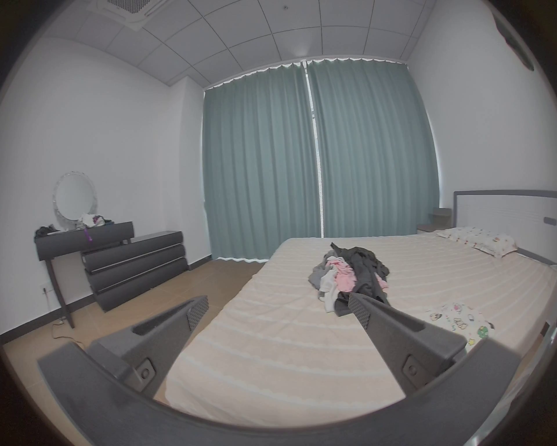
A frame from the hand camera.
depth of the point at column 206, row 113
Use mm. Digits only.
1955

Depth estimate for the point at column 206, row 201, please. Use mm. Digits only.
2127

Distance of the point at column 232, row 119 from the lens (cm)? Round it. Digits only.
187

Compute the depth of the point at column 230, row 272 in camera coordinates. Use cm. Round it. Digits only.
175

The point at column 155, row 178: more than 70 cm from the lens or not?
yes

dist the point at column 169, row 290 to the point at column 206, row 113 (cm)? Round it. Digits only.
255

